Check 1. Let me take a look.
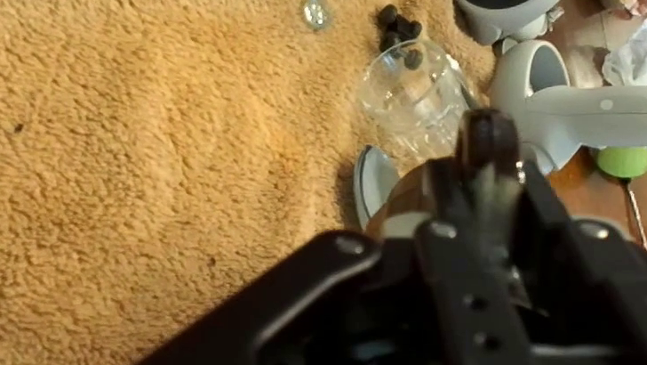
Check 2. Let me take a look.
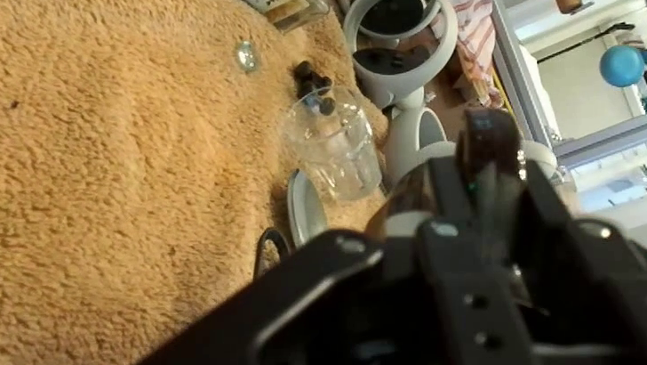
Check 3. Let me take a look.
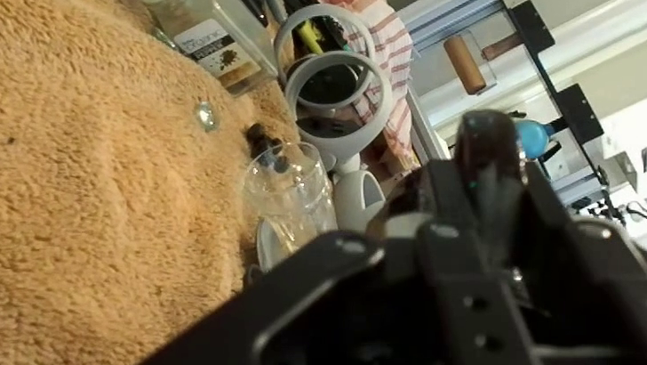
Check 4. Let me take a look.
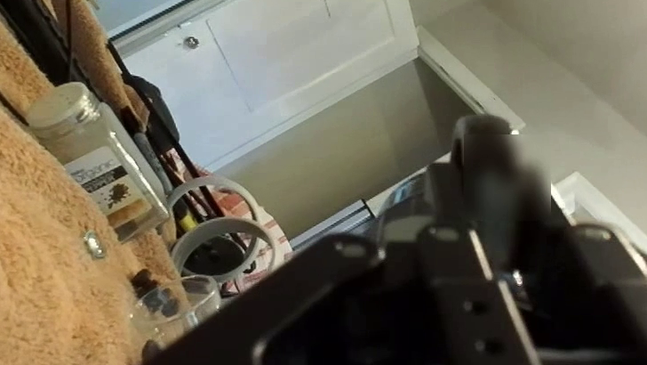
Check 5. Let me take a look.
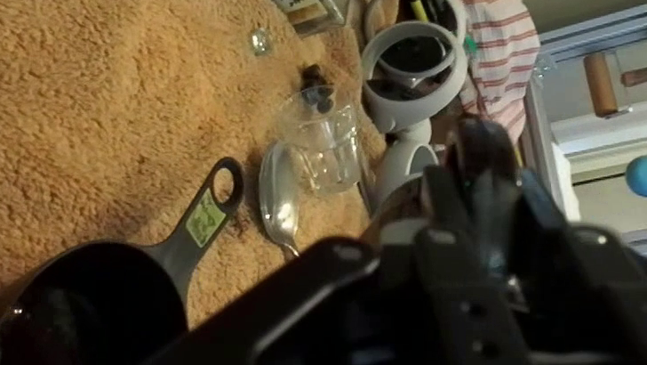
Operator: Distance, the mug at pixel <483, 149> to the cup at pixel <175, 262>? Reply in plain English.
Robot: distance from the mug at pixel <483, 149> to the cup at pixel <175, 262> is roughly 15.9 centimeters
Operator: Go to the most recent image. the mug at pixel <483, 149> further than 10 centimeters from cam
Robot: yep
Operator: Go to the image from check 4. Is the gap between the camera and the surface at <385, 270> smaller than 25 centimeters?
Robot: yep
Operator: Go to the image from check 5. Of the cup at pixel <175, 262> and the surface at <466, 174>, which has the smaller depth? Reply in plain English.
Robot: Measured from the camera, the closer of the cup at pixel <175, 262> and the surface at <466, 174> is the surface at <466, 174>.
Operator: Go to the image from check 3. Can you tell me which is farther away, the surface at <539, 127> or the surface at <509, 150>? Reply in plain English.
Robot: Out of the surface at <539, 127> and the surface at <509, 150>, the one further from the camera is the surface at <539, 127>.
